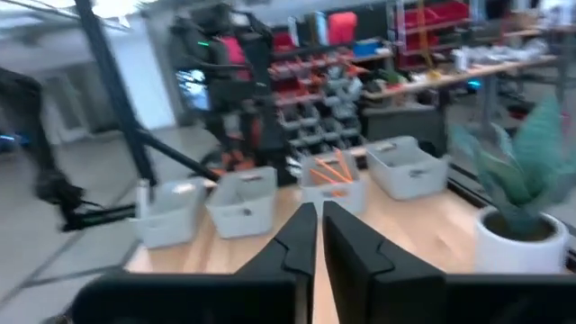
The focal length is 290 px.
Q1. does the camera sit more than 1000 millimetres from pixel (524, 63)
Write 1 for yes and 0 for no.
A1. 1

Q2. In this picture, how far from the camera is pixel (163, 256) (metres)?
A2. about 0.604 metres

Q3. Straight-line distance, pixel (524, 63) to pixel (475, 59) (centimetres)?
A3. about 41.1 centimetres

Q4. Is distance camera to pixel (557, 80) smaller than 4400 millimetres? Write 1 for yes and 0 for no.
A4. 1

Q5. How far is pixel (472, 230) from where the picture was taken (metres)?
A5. about 0.503 metres

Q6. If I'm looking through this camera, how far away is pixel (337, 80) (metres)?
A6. about 2.308 metres

